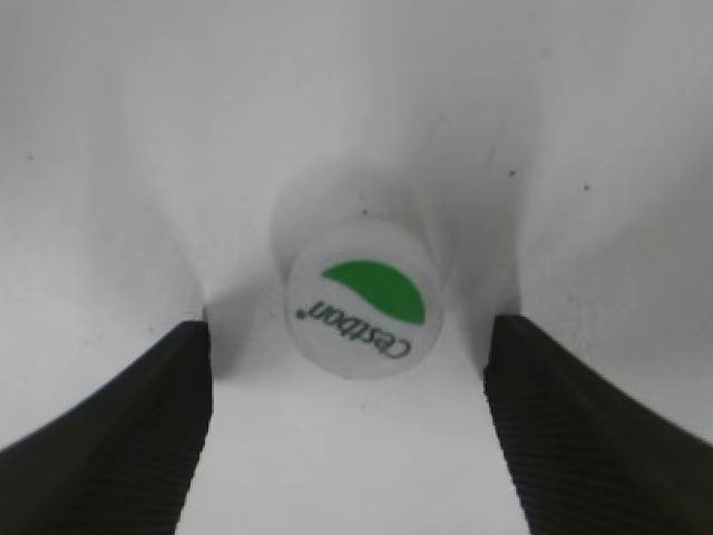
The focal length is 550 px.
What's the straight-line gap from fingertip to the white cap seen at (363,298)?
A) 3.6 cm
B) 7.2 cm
A
